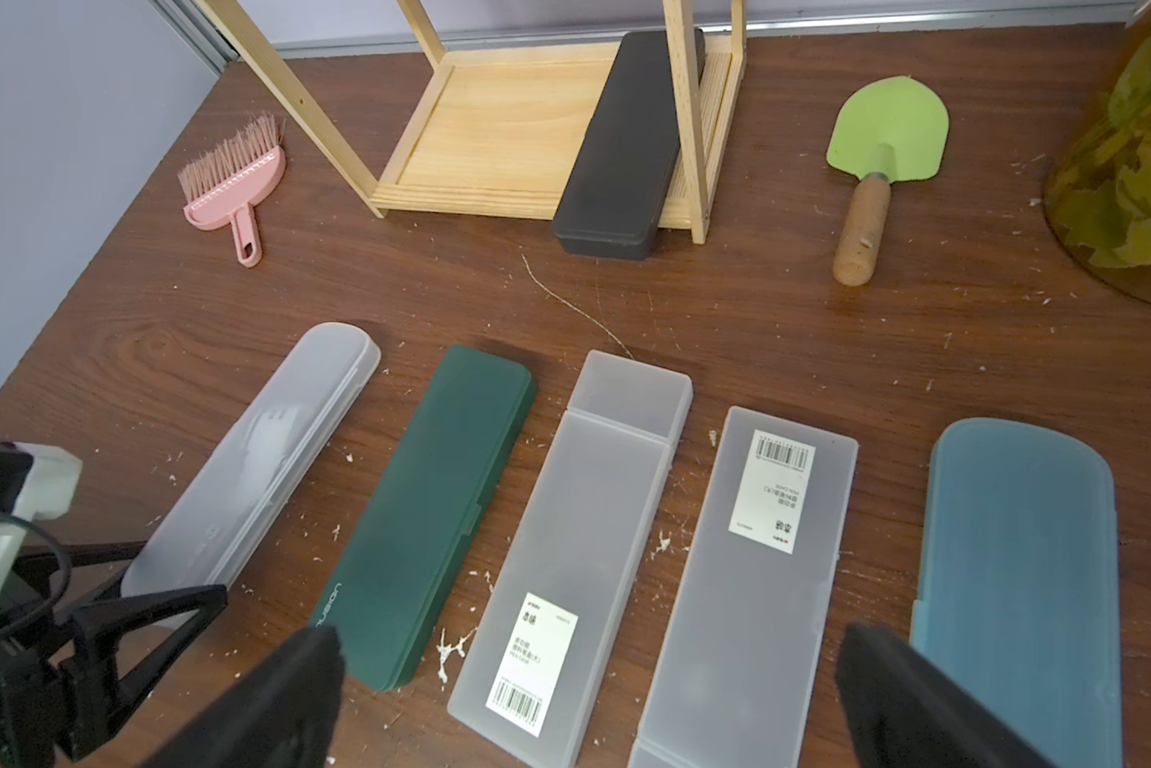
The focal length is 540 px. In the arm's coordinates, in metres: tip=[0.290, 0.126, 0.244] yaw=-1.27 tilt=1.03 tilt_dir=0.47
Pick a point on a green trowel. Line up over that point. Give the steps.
Green trowel: pixel (893, 121)
Where the gripper would land: (688, 687)
Offset right in the picture ≈ 0.185 m
Offset up in the picture ≈ 0.332 m
Picture right, in the arm's axes = (cos(yaw), sin(yaw)) = (cos(-1.27), sin(-1.27)) = (0.296, -0.955)
Picture up, in the arm's axes = (-sin(yaw), cos(yaw)) = (0.955, 0.296)
Move = offset right * picture right + offset up * picture up = 0.185 * (0.296, -0.955) + 0.332 * (0.955, 0.296) = (0.372, -0.078) m
Goal = tip + move = (0.290, 0.126) + (0.372, -0.078) = (0.662, 0.048) m
Distance to move = sqrt(0.372^2 + (-0.078)^2) = 0.380 m
Lined up before the move (within 0.02 m)? 0.380 >= 0.02, so no
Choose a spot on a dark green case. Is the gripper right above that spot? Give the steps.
Dark green case: pixel (387, 592)
Where the gripper would land: (688, 687)
Offset right in the picture ≈ -0.178 m
Offset up in the picture ≈ 0.047 m
Picture right, in the arm's axes = (cos(yaw), sin(yaw)) = (cos(-1.27), sin(-1.27)) = (0.296, -0.955)
Picture up, in the arm's axes = (-sin(yaw), cos(yaw)) = (0.955, 0.296)
Move = offset right * picture right + offset up * picture up = -0.178 * (0.296, -0.955) + 0.047 * (0.955, 0.296) = (-0.008, 0.184) m
Goal = tip + move = (0.290, 0.126) + (-0.008, 0.184) = (0.282, 0.310) m
Distance to move = sqrt((-0.008)^2 + 0.184^2) = 0.184 m
Lined up (within 0.02 m)? 0.184 >= 0.02, so no
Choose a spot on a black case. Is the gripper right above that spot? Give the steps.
Black case: pixel (627, 158)
Where the gripper would land: (688, 687)
Offset right in the picture ≈ -0.006 m
Offset up in the picture ≈ 0.318 m
Picture right, in the arm's axes = (cos(yaw), sin(yaw)) = (cos(-1.27), sin(-1.27)) = (0.296, -0.955)
Picture up, in the arm's axes = (-sin(yaw), cos(yaw)) = (0.955, 0.296)
Move = offset right * picture right + offset up * picture up = -0.006 * (0.296, -0.955) + 0.318 * (0.955, 0.296) = (0.302, 0.100) m
Goal = tip + move = (0.290, 0.126) + (0.302, 0.100) = (0.592, 0.226) m
Distance to move = sqrt(0.302^2 + 0.100^2) = 0.318 m
Lined up (within 0.02 m)? 0.318 >= 0.02, so no
